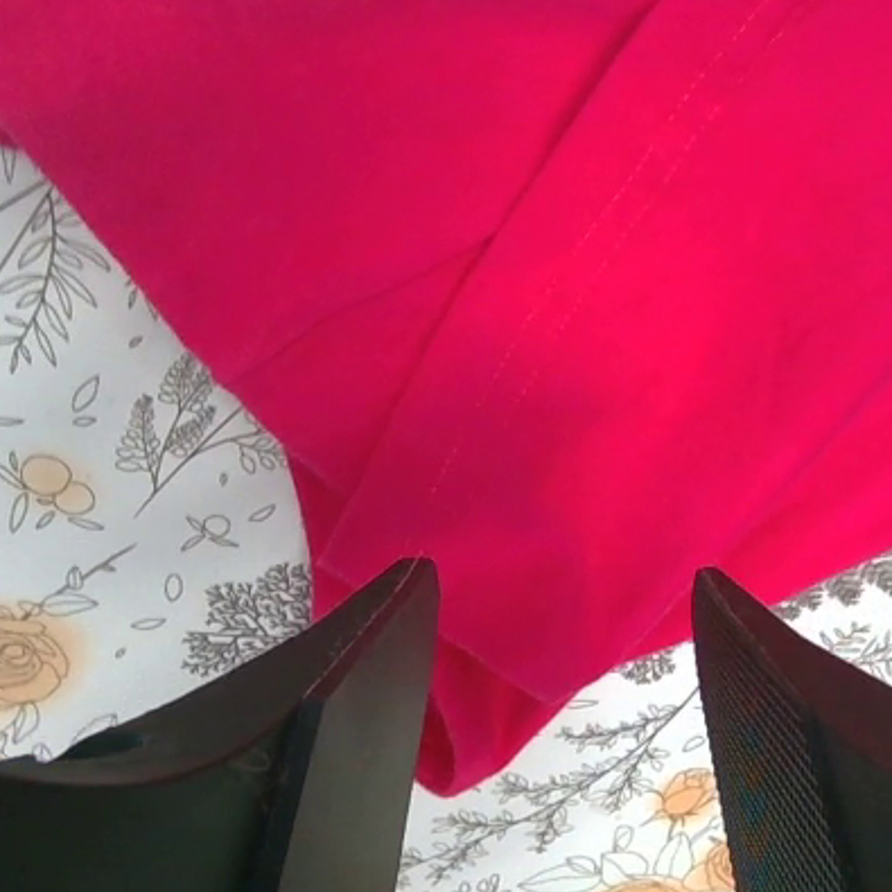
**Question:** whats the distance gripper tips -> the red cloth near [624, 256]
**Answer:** Distance is 0.067 m.

